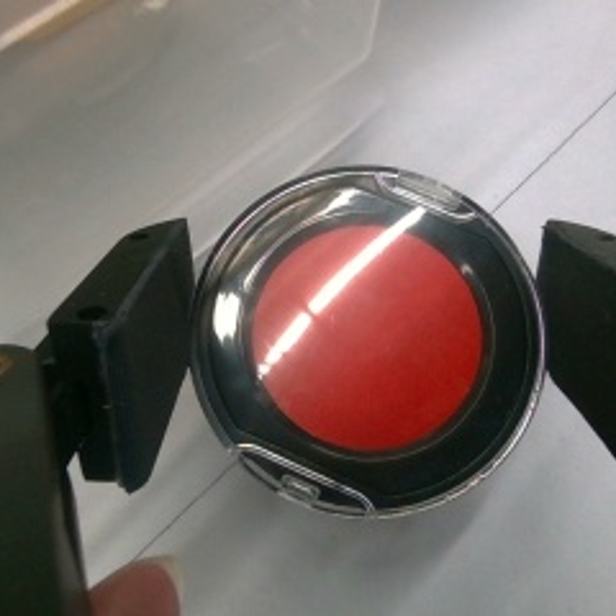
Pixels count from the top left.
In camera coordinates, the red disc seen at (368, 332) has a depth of 9.0 centimetres.
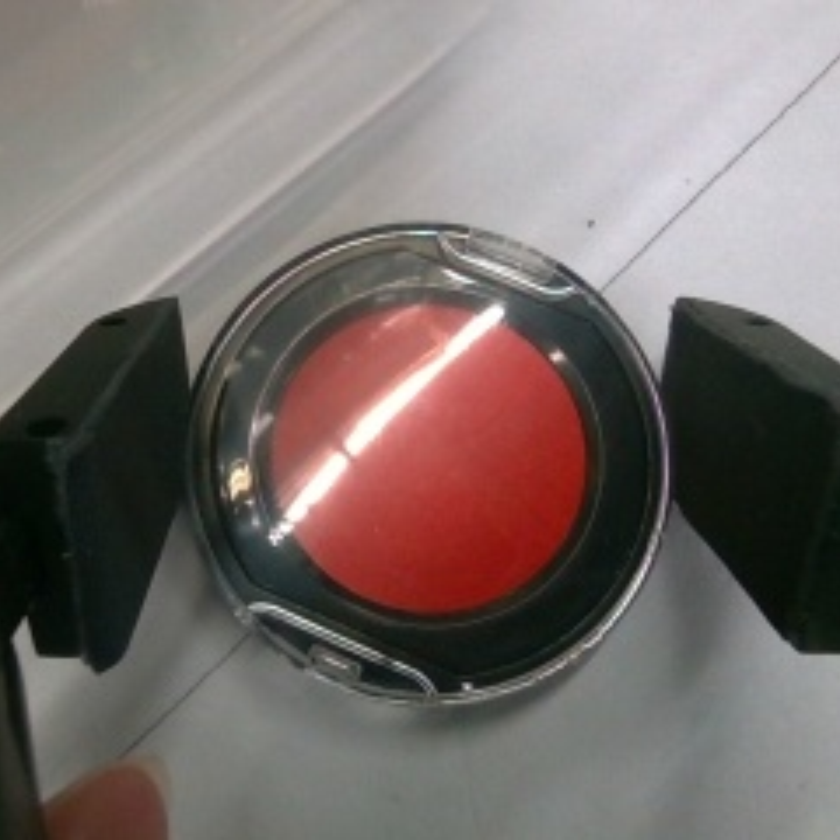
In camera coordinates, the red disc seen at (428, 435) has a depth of 9.7 centimetres.
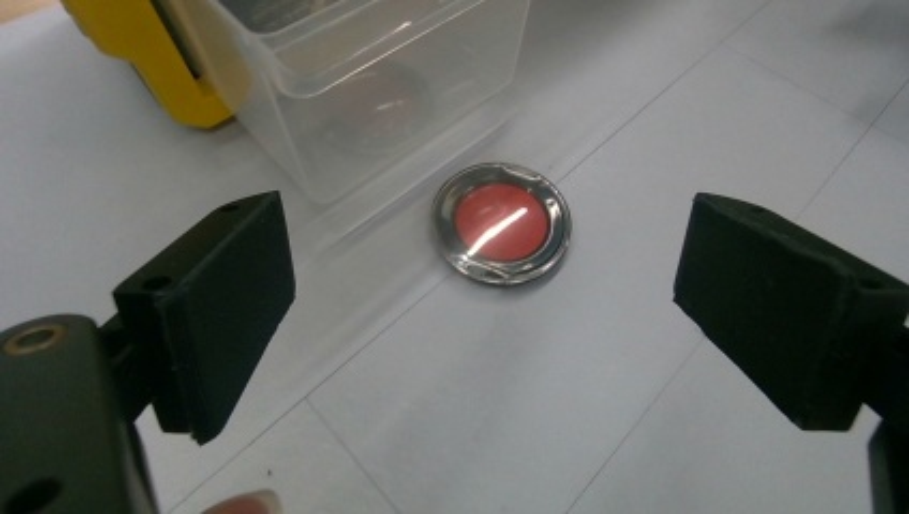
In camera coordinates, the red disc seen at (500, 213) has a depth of 21.0 centimetres.
